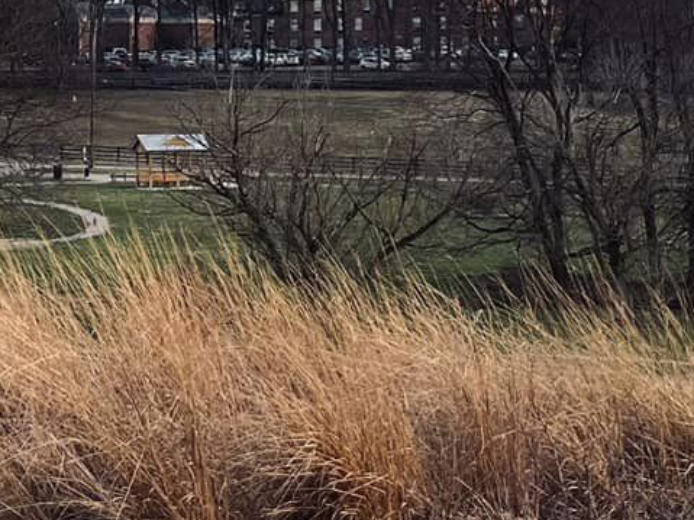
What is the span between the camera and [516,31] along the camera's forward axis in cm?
3855

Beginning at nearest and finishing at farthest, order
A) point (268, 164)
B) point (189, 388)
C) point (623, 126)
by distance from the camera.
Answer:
point (189, 388)
point (268, 164)
point (623, 126)

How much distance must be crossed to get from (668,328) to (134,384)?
322 centimetres

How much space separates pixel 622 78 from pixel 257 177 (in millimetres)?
11535

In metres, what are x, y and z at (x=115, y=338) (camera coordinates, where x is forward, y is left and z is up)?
(8.35, 1.08, -0.36)

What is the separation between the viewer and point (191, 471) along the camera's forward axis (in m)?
7.56

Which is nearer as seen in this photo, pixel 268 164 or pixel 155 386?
pixel 155 386

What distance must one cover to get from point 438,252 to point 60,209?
1353 centimetres

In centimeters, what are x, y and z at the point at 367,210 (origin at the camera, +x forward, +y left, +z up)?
(3520, -34, 96)

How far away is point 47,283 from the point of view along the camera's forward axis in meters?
9.48

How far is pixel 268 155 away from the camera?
28111 mm

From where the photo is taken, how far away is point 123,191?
55131mm

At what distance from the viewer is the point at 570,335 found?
1010 centimetres

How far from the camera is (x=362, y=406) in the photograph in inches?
309

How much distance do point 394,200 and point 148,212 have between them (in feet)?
43.5

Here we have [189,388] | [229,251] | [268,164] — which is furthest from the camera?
[268,164]

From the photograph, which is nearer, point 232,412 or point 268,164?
point 232,412

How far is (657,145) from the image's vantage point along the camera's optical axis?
1336 inches

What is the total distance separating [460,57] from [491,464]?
30201mm

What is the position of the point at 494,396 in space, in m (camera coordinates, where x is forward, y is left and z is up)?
(8.43, -0.65, -0.62)

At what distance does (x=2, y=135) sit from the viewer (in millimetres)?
32752

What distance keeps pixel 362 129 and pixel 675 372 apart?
57.7 m
